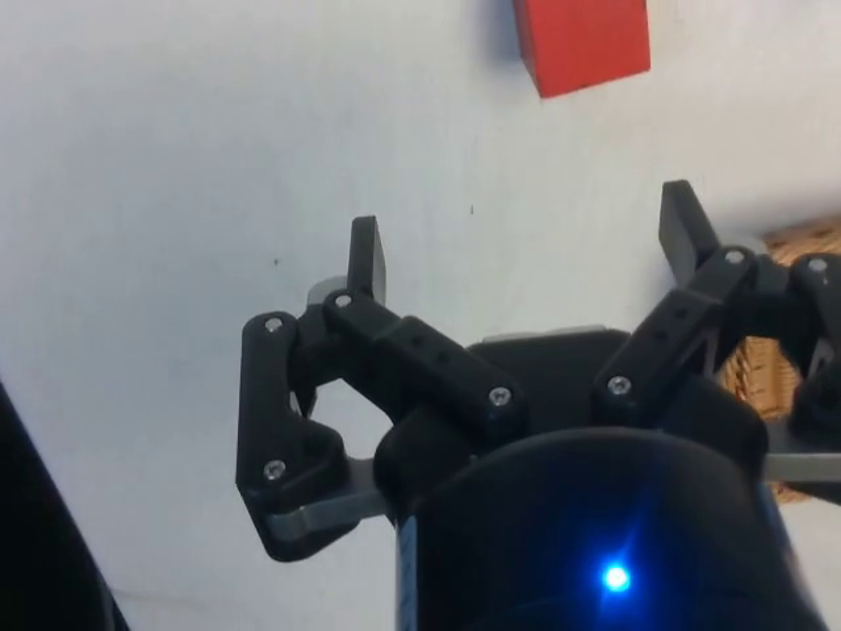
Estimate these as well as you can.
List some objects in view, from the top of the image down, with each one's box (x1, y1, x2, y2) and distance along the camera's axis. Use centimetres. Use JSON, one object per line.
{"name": "red block", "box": [514, 0, 650, 97], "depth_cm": 33.5}
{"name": "brown wicker basket", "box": [723, 218, 841, 503], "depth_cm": 50.9}

